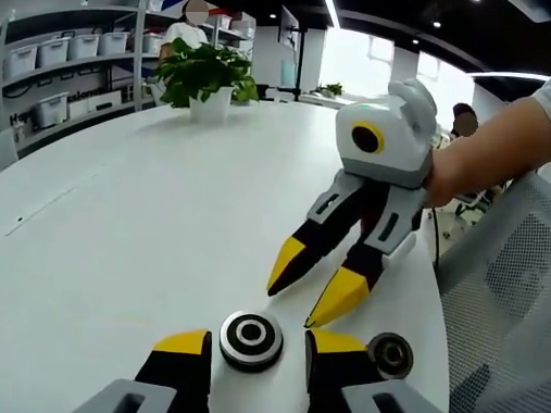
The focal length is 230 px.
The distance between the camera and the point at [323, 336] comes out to 93 mm.
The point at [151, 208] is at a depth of 271 mm.
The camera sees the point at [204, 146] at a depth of 500 mm.
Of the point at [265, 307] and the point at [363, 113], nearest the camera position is the point at [363, 113].
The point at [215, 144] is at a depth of 520 mm.
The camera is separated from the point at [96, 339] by 114 mm.
